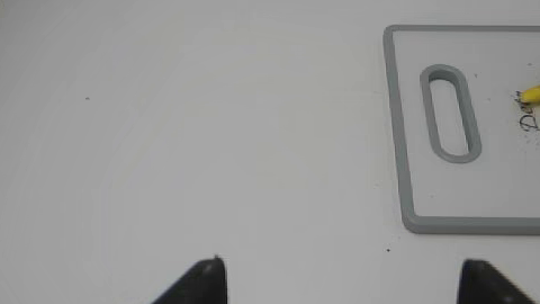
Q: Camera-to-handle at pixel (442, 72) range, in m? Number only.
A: 0.489
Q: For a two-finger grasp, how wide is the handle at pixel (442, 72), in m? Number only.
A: 0.041
